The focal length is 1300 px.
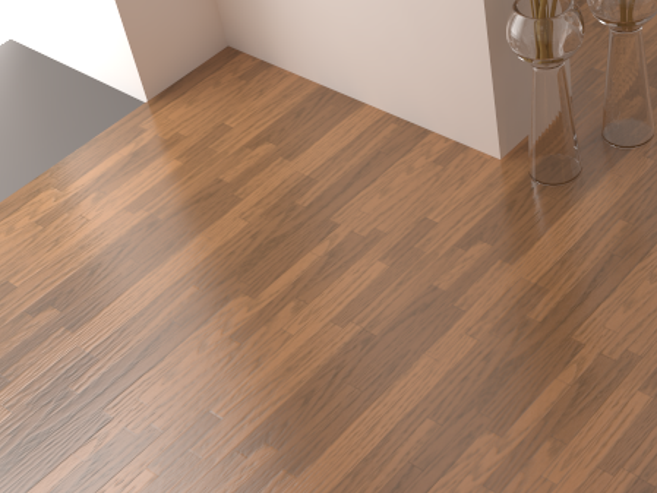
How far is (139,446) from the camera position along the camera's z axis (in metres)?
3.08

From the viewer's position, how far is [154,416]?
3.14 m

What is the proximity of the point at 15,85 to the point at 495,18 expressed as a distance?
6.54 feet

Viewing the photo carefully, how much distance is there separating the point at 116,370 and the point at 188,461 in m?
0.37

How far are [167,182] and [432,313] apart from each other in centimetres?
98

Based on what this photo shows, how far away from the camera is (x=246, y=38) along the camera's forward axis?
4.17m

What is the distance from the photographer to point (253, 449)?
3011 mm

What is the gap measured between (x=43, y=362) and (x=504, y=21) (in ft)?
4.79

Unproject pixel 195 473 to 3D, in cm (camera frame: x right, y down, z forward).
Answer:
(-30, 51, 299)

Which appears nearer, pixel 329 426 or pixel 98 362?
pixel 329 426

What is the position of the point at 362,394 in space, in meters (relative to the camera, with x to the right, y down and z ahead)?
(0.08, 0.35, 3.08)

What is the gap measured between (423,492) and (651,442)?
513 mm

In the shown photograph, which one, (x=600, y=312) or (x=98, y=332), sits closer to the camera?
(x=600, y=312)

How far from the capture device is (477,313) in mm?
3199

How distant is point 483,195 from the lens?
3.52 meters

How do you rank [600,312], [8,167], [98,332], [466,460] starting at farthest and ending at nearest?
[8,167] → [98,332] → [600,312] → [466,460]

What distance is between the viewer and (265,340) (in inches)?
128

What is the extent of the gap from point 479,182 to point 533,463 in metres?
0.98

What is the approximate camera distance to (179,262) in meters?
3.53

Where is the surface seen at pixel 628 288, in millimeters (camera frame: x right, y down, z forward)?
(743, 106, 3168)

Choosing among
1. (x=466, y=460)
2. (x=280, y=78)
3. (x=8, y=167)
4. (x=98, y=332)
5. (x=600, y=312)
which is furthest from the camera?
(x=8, y=167)

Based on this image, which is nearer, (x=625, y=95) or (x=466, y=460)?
(x=466, y=460)

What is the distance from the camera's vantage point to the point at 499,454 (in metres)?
2.87
